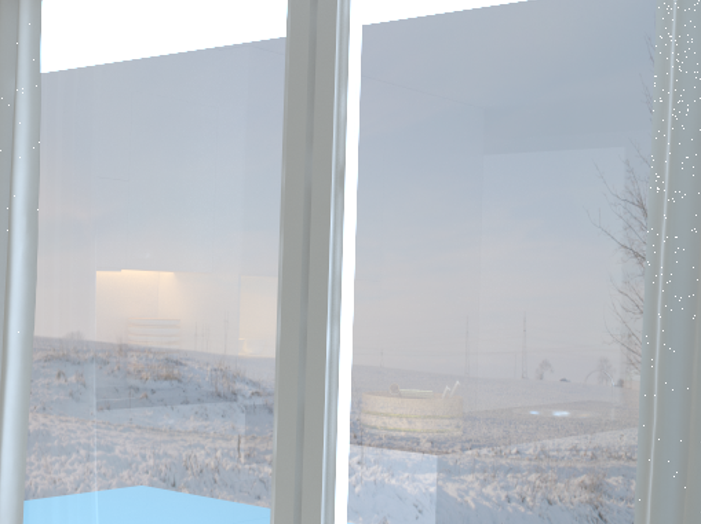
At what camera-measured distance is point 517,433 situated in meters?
2.77

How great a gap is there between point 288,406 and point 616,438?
0.87 m

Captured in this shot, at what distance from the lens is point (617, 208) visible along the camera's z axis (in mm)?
2650

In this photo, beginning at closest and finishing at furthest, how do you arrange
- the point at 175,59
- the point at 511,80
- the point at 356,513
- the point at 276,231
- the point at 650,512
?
the point at 650,512
the point at 511,80
the point at 356,513
the point at 276,231
the point at 175,59

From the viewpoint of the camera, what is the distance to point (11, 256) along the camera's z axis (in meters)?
3.62

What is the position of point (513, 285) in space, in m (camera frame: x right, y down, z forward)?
(0.37, 0.05, 2.79)

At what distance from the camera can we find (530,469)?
274cm

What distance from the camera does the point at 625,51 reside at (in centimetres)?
265

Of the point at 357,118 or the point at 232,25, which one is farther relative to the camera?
the point at 232,25

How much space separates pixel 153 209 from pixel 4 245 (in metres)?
0.53

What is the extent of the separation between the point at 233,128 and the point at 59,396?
105cm

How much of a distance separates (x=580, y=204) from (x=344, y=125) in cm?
67

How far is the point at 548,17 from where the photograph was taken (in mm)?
2769

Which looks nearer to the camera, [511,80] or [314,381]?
[511,80]

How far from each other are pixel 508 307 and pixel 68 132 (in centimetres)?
164

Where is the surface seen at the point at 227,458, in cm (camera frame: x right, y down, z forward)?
(-33, 53, 329)

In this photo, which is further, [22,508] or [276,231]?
[22,508]

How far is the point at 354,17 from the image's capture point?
3094 mm

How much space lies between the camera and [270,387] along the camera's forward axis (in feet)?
10.5

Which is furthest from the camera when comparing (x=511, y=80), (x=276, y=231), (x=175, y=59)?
(x=175, y=59)

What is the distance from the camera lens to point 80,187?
3698mm

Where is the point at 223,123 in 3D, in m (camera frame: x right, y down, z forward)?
(-0.35, -0.38, 3.35)

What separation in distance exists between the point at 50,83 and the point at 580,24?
71.5 inches
